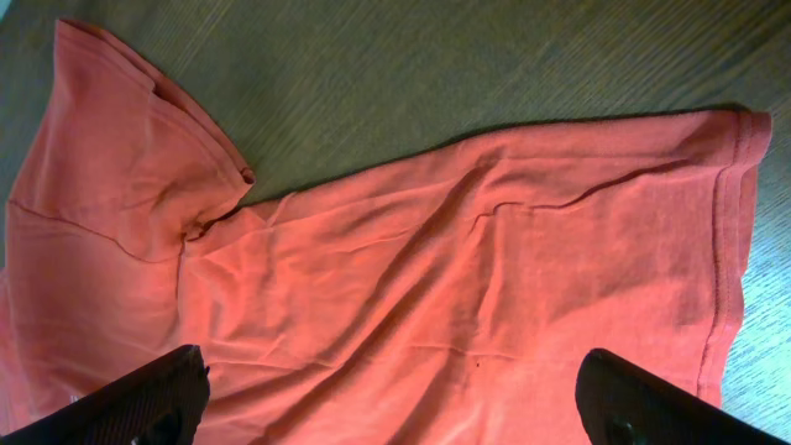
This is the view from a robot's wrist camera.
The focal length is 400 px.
1. Do you know how far the fingertips are from the sleeve at x=125, y=136 (mm)?
approximately 327 millimetres
2. Relative to the gripper, is the clothes at x=471, y=272 on the left?
no
3. In the approach direction, what's the distance between the fingertips and the clothes at x=471, y=272 (mm)?
approximately 174 millimetres
